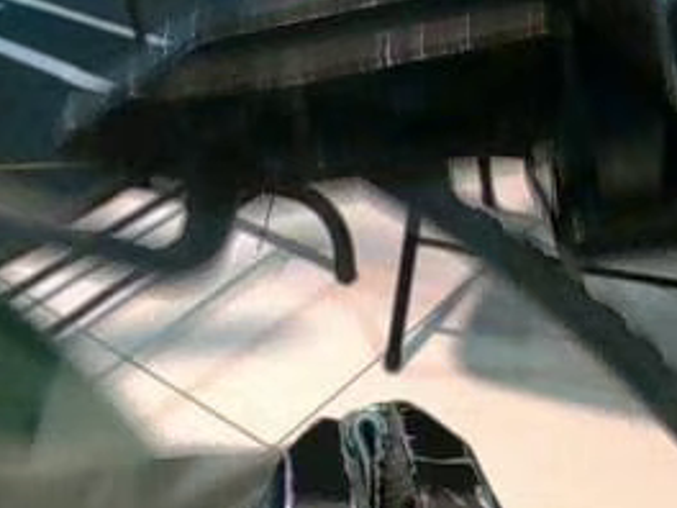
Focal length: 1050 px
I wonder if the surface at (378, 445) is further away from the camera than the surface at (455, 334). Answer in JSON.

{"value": false}

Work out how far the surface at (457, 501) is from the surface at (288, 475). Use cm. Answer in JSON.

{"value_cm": 1.7}

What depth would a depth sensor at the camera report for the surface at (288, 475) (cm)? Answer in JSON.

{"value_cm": 9.0}

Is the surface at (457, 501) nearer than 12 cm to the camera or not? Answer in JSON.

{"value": true}

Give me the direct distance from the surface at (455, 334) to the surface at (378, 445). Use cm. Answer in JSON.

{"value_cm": 104.3}

